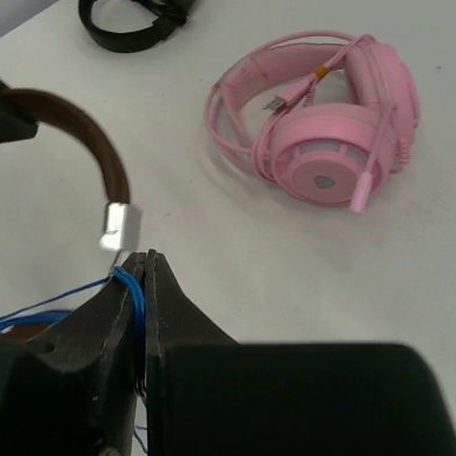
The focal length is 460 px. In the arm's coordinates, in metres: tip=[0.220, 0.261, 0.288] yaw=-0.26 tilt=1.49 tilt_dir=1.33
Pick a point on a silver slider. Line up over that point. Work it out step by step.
Silver slider: pixel (119, 228)
Spot straight below the gripper: (236, 417)
Offset right in the image ≈ -0.037 m
Offset up in the image ≈ 0.062 m
Image right, in the arm's axes = (cos(yaw), sin(yaw)) = (cos(-0.26), sin(-0.26)) = (0.966, -0.257)
Image up, in the arm's axes = (-sin(yaw), cos(yaw)) = (0.257, 0.966)
Move = offset right × image right + offset up × image up = -0.037 × (0.966, -0.257) + 0.062 × (0.257, 0.966) = (-0.020, 0.069) m
Goal = tip + move = (0.220, 0.261) + (-0.020, 0.069) = (0.200, 0.330) m
Distance to move = √((-0.020)² + 0.069²) = 0.072 m
Already lined up (within 0.02 m)? 0.072 ≥ 0.02, so no
